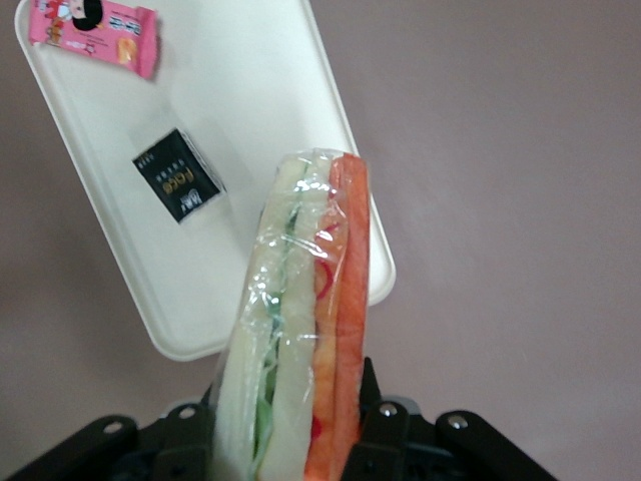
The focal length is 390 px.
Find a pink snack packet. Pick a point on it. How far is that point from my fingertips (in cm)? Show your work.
Where the fingertips would meet: pixel (300, 373), depth: about 15.5 cm
Pink snack packet: pixel (105, 30), depth: about 32.7 cm
Forward = object depth - fingertip depth = 32.7 - 15.5 = 17.2 cm
Right of the fingertips: about -17.8 cm
Down from the fingertips: about -23.4 cm
Total distance = sqrt(forward^2 + right^2 + down^2) = sqrt(17.2^2 + (-17.8)^2 + (-23.4)^2) = 34.1 cm
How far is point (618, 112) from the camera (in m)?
0.358
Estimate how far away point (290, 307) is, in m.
0.135
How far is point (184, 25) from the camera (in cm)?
35.7
